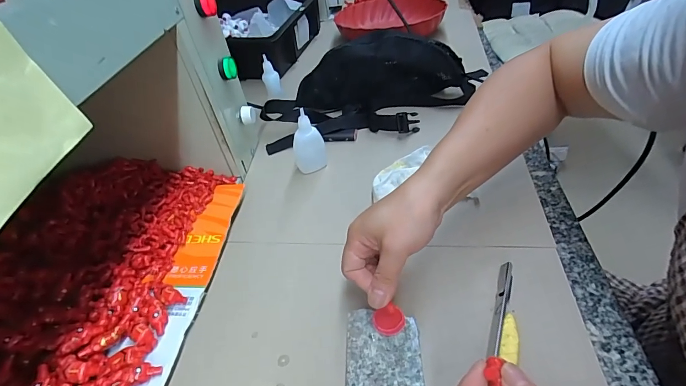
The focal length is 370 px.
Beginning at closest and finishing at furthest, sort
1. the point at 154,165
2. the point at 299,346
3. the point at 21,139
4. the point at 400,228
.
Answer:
the point at 21,139, the point at 400,228, the point at 299,346, the point at 154,165

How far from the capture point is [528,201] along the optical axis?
434 millimetres

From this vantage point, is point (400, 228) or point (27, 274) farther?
point (27, 274)

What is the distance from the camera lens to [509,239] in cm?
39.2

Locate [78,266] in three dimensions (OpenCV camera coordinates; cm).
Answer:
(-28.8, 8.0, 40.1)

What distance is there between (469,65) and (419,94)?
0.34 m

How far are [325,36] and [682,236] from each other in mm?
827

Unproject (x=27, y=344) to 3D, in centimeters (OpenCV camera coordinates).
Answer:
(-27.8, 13.4, 32.5)

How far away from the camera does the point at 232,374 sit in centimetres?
32.1

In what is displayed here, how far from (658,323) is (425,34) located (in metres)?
0.67

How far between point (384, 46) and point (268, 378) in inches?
19.43

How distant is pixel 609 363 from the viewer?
0.29 metres

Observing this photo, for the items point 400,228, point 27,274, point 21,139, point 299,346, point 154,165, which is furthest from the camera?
point 154,165

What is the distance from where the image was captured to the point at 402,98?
628 millimetres

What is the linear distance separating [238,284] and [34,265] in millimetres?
231

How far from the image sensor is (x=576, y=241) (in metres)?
0.38

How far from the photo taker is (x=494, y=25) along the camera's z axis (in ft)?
4.80

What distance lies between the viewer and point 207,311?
1.198 ft

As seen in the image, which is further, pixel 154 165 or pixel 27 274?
pixel 154 165

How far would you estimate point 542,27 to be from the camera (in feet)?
4.75

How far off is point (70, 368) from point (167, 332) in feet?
0.24

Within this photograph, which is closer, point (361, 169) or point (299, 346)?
point (299, 346)

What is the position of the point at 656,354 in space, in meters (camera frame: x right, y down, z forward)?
(0.292, 0.150, 0.343)
